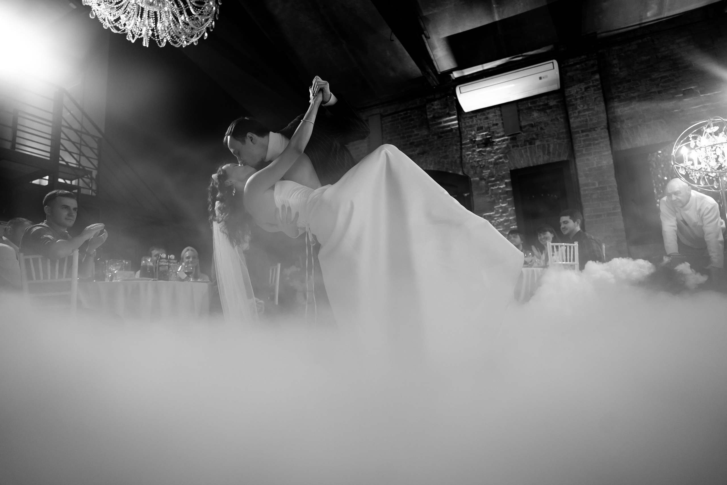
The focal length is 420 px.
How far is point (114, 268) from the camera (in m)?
3.353
